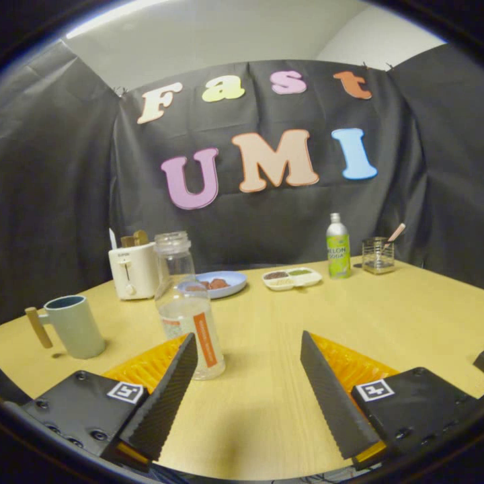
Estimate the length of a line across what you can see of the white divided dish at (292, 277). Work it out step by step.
Actual span ≈ 15.9 cm
Opposite edges: (263, 283), (320, 274)
Span in pixels = √((320 − 263)² + (283 − 274)²) = 58 px
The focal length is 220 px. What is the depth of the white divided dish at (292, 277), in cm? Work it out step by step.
Distance from the camera = focal length × actual span ÷ span in pixels = 220 × 15.9 ÷ 58 = 60.3 cm
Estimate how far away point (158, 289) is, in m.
0.21
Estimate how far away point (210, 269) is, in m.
0.99
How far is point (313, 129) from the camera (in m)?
0.85
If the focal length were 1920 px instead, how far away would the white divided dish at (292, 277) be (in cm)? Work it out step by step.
Distance from the camera = focal length × actual span ÷ span in pixels = 1920 × 15.9 ÷ 58 = 526.3 cm
